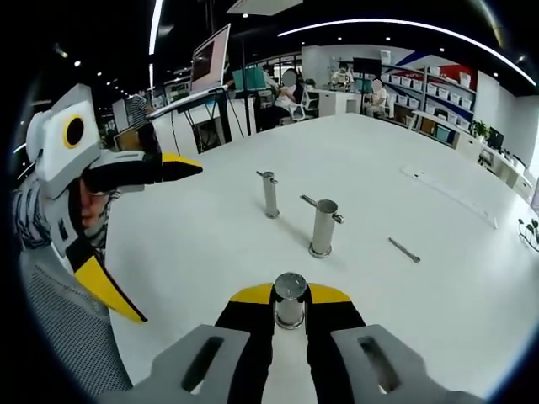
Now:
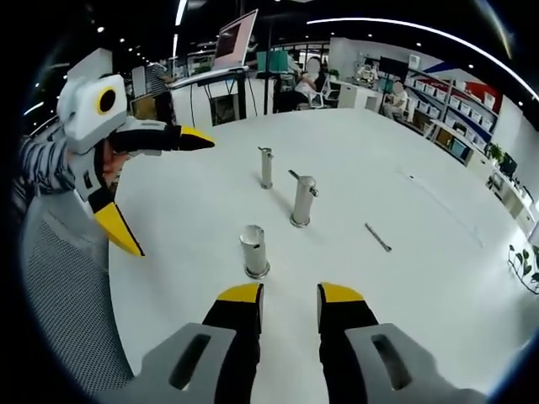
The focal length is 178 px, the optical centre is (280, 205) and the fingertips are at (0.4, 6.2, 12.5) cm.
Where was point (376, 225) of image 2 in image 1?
[400, 238]
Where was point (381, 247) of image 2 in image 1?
[410, 259]
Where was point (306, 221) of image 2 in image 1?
[328, 250]
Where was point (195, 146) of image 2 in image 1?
[181, 174]
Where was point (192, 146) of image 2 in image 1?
[177, 176]
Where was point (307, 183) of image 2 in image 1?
[329, 210]
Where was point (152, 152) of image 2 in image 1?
[135, 188]
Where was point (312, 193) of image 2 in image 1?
[336, 219]
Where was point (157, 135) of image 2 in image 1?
[136, 166]
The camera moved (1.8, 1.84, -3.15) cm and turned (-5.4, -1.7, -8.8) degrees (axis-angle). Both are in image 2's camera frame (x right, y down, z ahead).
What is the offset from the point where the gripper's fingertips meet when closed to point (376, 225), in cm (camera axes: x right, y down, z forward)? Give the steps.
In image 1: (400, 238)
Lens distortion: too large to triangulate
Depth ≈ 22.7 cm
Right of the camera ≈ 13.8 cm
Down from the camera ≈ 2.9 cm
From the fingertips = (right, down, depth) - fingertips = (13.8, 2.9, 22.7) - (0.4, 6.2, 12.5) = (13.4, -3.3, 10.2) cm
Is that point where the fingertips would close? no
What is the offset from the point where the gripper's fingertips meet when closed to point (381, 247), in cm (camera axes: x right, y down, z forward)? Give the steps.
In image 1: (410, 259)
Lens distortion: too large to triangulate
Depth ≈ 20.2 cm
Right of the camera ≈ 13.3 cm
Down from the camera ≈ 5.5 cm
From the fingertips = (right, down, depth) - fingertips = (13.3, 5.5, 20.2) - (0.4, 6.2, 12.5) = (12.9, -0.7, 7.7) cm
Is that point where the fingertips would close? no
